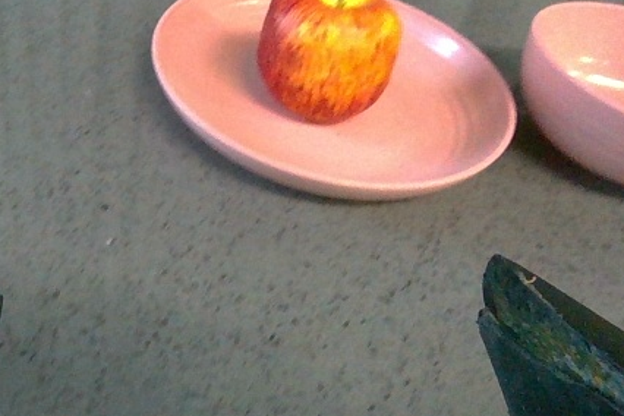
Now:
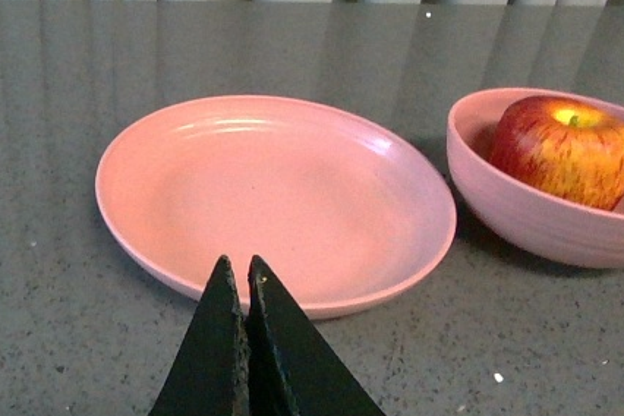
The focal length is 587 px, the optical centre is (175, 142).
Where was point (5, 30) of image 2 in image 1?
out of view
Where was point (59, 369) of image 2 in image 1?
[103, 207]
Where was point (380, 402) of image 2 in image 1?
[408, 284]
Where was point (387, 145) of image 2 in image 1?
[453, 48]
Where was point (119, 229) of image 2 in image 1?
[173, 89]
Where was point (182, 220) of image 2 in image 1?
[236, 91]
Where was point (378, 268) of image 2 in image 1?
[427, 164]
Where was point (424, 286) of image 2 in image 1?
[469, 188]
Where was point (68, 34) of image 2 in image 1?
out of view
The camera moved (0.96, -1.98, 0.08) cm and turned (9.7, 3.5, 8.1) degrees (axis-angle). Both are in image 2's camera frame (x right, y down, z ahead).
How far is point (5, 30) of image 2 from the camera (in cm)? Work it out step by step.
Match in image 1: out of view, so can't triangulate
Depth ≈ 60.5 cm
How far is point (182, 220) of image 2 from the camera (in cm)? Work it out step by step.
Match in image 1: (236, 91)
Lens distortion: small
Corrected for the turn = (236, 91) rotated by (-9.7, -3.5, -8.1) degrees = (199, 185)
Shift in y = 185 - 220 = -35 px
Pixels from centre = 185 - 142 = 43 px
Depth = (focal length · move down - pixels from centre · move ahead) / shift = (587 · (-1.98) - 43 · 0.08) / (-35) = (-1162.26 - 3.44) / (-35) = -1165.7 / (-35) = 33.3 cm
